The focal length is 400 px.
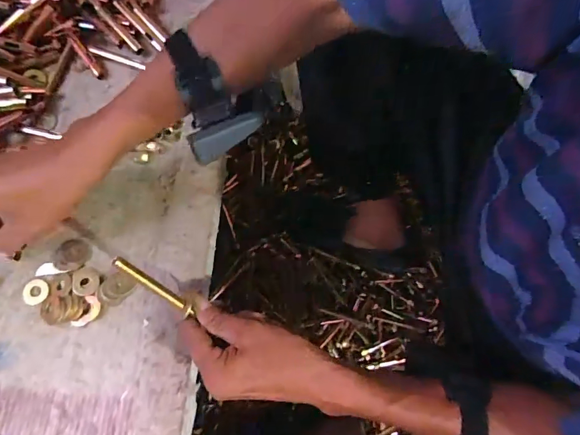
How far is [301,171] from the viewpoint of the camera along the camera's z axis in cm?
84.4

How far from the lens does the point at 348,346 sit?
73.9cm

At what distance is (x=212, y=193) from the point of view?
42.9 centimetres

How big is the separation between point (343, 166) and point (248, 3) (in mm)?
570

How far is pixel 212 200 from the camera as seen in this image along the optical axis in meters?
0.427

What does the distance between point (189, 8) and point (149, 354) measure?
0.407m

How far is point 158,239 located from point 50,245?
0.356 feet

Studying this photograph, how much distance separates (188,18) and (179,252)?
0.979 feet

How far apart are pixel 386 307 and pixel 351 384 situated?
458 millimetres

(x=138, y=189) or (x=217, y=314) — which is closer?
(x=217, y=314)

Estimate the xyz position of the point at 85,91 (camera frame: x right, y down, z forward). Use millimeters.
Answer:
(-237, -146, 474)

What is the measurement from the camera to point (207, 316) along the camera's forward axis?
343mm

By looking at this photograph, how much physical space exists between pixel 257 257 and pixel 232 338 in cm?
41.9

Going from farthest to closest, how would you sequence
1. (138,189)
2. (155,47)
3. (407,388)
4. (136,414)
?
(155,47) → (138,189) → (136,414) → (407,388)

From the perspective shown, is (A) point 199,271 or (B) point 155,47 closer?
(A) point 199,271

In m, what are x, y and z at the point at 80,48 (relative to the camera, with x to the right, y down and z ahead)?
(-0.243, -0.197, 0.476)

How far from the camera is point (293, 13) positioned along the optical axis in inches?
11.88

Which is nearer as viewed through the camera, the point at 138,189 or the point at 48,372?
the point at 48,372

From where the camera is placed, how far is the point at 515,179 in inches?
14.87

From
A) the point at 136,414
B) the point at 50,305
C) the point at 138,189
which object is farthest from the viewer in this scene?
the point at 138,189

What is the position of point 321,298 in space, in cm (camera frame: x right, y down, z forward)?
(5.8, 14.8, 73.4)

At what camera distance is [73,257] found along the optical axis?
40.0 cm

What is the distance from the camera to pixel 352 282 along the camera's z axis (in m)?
0.755
